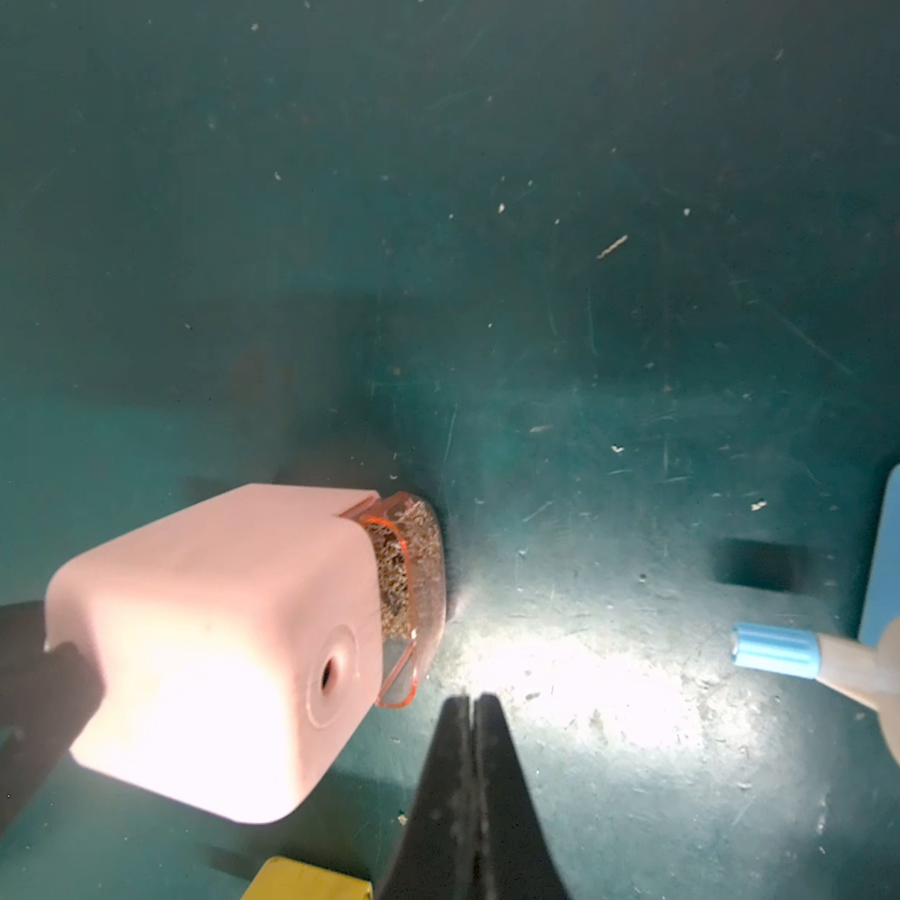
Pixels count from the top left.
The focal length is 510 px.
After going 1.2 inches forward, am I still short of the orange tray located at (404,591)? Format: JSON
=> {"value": true}
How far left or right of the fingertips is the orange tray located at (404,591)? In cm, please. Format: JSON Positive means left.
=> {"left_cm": 1.5}
